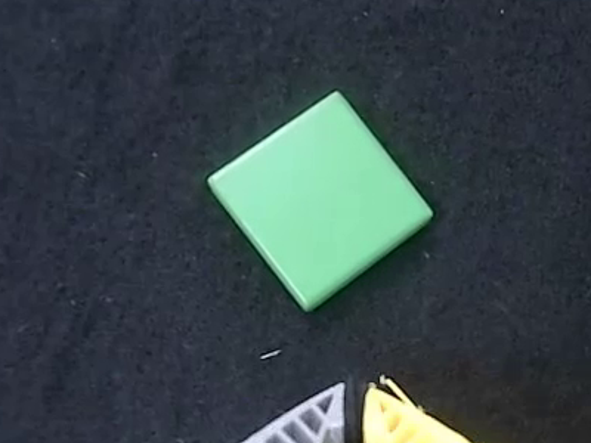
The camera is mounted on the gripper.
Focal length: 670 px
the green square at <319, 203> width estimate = 0.035 m
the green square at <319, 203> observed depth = 0.144 m
